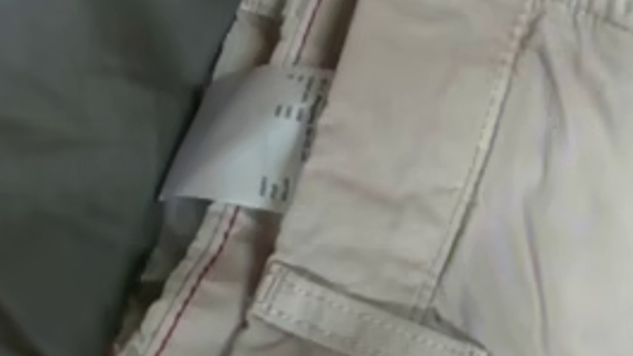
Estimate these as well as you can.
(1) Work out how far the surface at <392, 60> is from the camera's viewpoint. A rough figure will do. Don't use digits.
Solution: Two hundred thirteen millimetres
(2) How far does the surface at <297, 225> lie from the point of view of this shot? A rough figure will do. Don't use digits.
Solution: Two hundred six millimetres
(3) How far away does the surface at <538, 111> sit from the point where this was shot? A rough figure will do. Don't use digits.
Solution: Two hundred twenty-three millimetres
